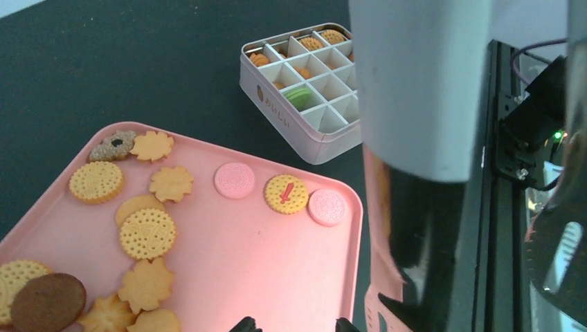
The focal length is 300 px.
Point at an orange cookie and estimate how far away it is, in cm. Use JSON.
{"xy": [154, 143], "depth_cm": 32.8}
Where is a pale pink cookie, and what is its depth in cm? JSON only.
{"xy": [235, 174], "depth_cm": 33.2}
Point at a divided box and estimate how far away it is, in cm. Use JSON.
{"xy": [298, 79], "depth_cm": 38.2}
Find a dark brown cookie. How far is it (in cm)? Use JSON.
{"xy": [50, 301], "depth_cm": 22.0}
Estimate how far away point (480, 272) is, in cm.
32.5
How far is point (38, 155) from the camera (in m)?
0.312
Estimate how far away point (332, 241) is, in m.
0.314
